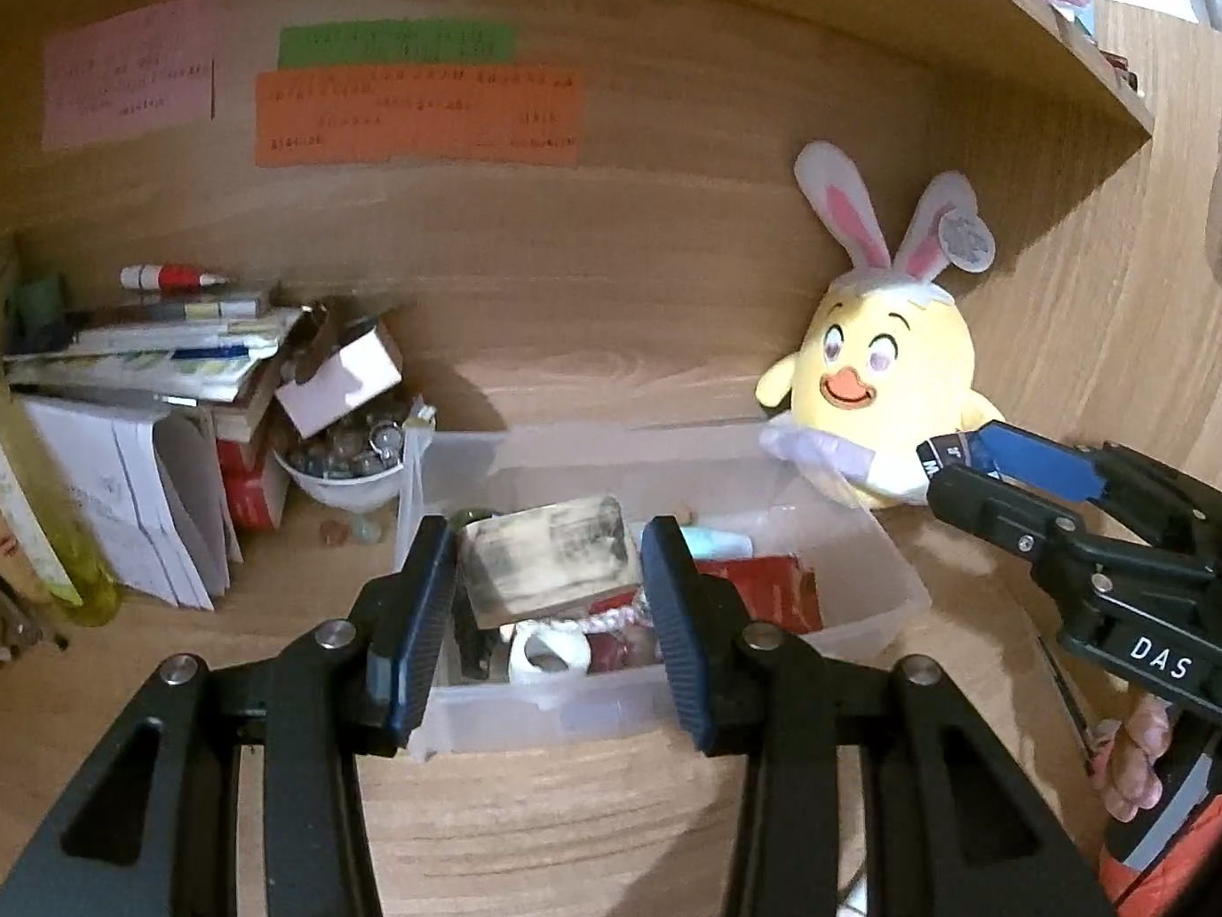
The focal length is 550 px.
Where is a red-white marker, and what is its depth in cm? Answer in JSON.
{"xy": [173, 277], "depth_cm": 29.4}
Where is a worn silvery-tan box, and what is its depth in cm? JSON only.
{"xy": [546, 562], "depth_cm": 11.8}
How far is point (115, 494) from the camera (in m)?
0.208
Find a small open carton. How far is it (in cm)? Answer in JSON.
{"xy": [342, 374], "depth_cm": 30.0}
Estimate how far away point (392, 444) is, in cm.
31.8
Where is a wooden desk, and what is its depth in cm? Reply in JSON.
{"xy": [535, 824], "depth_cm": 18.7}
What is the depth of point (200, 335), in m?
0.247
